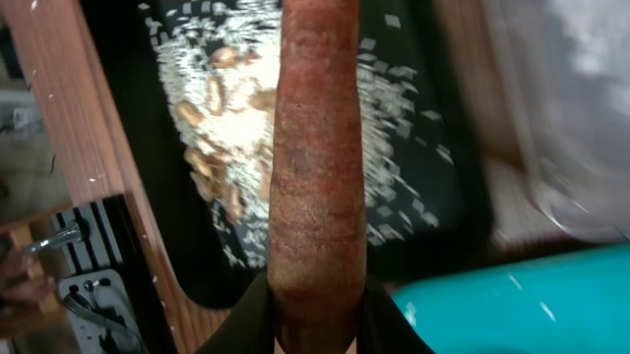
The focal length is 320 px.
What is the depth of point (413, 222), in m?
0.192
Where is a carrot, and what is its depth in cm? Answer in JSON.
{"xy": [316, 276], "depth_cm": 7.6}
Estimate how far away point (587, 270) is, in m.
0.169
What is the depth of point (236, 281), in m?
0.229
